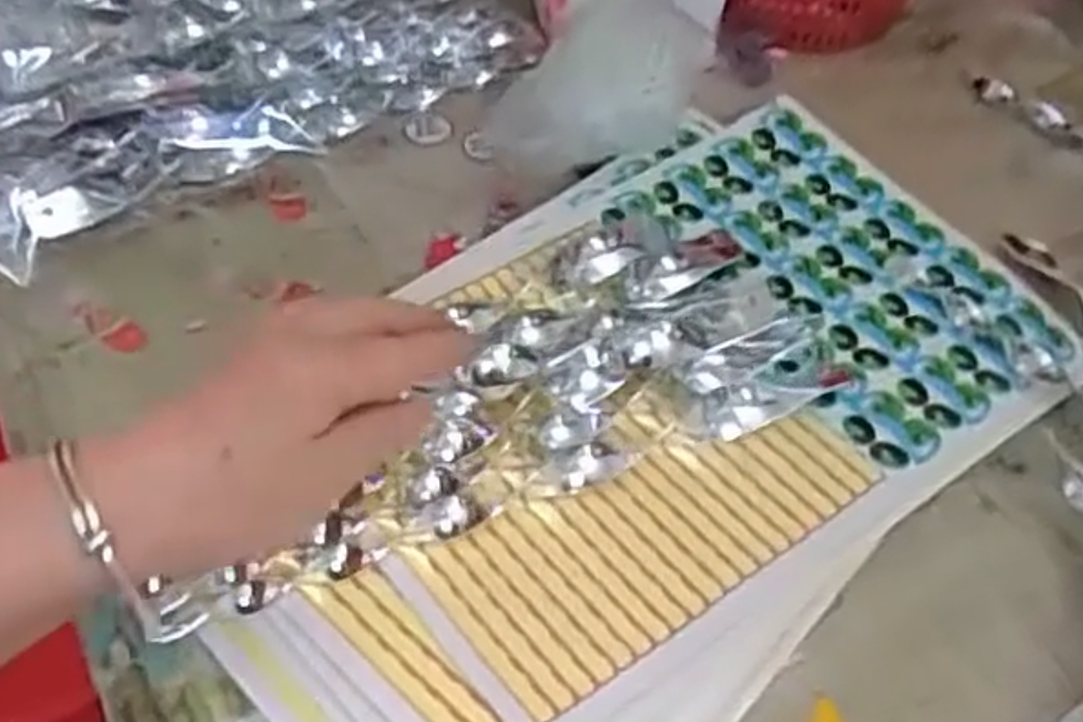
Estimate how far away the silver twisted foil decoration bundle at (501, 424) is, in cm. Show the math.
Edge pixels: (137, 597), (829, 344)
Physical span ≈ 30.2 cm
Apparent span = √((829 - 137)² + (597 - 344)²) = 737 px
Focal length ≈ 1140 px
Depth = focal length × physical span / apparent span = 1140 × 30.2 / 737 = 46.7 cm
